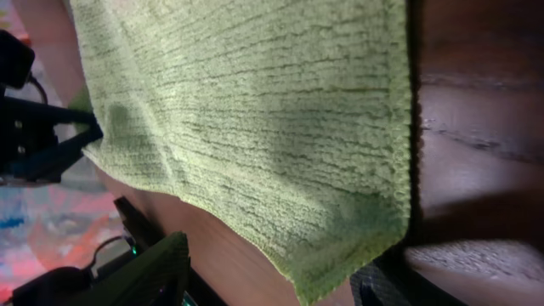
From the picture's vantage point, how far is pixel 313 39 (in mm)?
76

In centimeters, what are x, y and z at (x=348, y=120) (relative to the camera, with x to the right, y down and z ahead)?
(2.2, -0.9, 7.7)

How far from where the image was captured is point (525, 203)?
51 mm

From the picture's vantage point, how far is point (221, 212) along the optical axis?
161 millimetres

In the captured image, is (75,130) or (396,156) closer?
(396,156)

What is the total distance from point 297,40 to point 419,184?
0.051m

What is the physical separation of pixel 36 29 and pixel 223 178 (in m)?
0.445

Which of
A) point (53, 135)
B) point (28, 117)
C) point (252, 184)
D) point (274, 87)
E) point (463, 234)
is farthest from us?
point (53, 135)

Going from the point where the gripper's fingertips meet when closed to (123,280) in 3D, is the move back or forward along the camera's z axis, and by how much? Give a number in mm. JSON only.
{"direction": "back", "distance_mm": 34}

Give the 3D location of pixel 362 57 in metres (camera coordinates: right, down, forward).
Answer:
(0.023, -0.023, 0.068)

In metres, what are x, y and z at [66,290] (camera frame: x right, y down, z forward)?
(-0.273, 0.187, 0.368)

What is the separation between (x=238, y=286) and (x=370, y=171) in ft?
0.564

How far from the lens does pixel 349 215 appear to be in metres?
0.092

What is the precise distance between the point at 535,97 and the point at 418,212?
0.119 ft

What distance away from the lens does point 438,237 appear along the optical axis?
0.221ft

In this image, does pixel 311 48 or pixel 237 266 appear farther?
pixel 237 266

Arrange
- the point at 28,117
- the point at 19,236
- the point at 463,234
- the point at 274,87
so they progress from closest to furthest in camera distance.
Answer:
the point at 463,234, the point at 274,87, the point at 28,117, the point at 19,236

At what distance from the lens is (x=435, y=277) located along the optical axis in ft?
0.239

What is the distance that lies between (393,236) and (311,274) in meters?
0.038

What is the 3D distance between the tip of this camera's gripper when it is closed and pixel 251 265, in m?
0.093

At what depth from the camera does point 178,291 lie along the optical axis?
0.086 m

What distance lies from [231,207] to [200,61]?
0.077 m

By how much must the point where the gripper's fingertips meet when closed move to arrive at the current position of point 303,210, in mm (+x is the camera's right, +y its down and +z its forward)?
(13, -12, 14)

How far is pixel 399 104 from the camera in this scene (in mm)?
65

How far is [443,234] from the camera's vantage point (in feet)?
0.217

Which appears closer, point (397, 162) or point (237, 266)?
point (397, 162)

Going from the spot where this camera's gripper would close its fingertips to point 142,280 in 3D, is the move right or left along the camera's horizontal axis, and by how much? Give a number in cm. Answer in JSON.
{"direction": "left", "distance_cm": 2.9}
